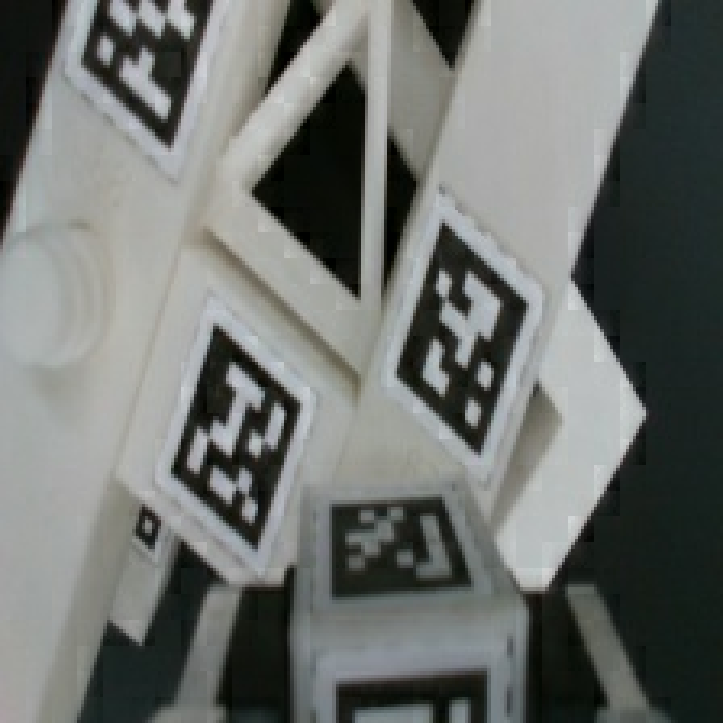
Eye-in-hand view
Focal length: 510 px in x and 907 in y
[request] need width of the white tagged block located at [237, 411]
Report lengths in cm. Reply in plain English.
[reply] Around 4.1cm across.
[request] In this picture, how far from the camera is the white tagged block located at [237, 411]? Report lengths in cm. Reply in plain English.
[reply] The white tagged block located at [237, 411] sits about 10.8cm away.
